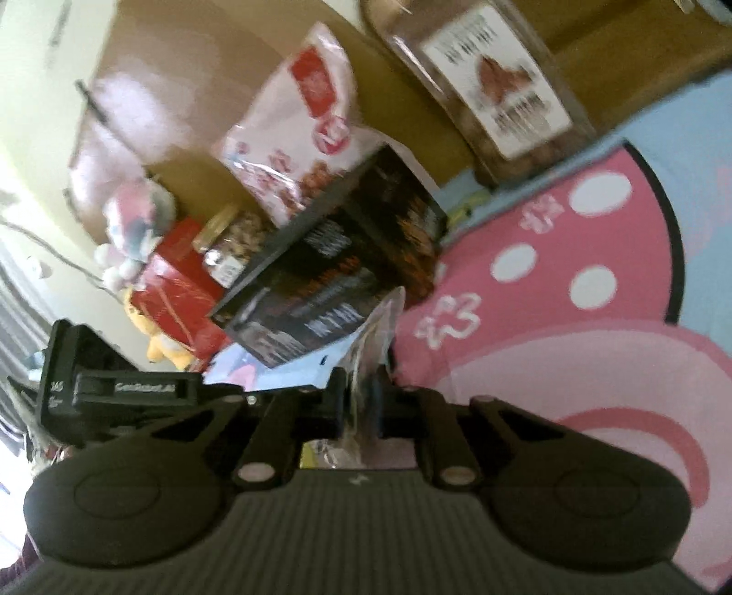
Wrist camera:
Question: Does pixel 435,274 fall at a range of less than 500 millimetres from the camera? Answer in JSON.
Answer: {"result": true}

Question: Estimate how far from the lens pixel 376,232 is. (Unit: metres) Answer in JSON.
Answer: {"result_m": 0.198}

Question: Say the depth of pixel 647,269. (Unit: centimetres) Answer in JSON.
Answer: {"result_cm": 10.1}

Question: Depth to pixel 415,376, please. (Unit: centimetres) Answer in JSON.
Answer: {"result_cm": 17.0}

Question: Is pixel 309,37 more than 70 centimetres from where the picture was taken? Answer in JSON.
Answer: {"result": false}

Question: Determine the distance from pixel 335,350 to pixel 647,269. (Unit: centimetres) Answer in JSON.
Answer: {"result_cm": 21.4}

